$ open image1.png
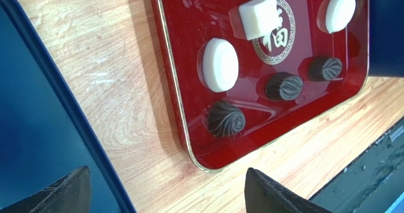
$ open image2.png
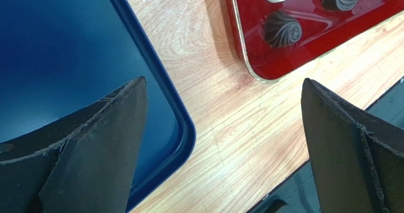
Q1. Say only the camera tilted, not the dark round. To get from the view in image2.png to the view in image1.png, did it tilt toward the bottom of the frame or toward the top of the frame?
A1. toward the top of the frame

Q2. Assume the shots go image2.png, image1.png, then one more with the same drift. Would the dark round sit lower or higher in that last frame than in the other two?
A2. lower

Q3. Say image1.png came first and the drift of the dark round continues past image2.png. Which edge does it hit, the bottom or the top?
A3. the top

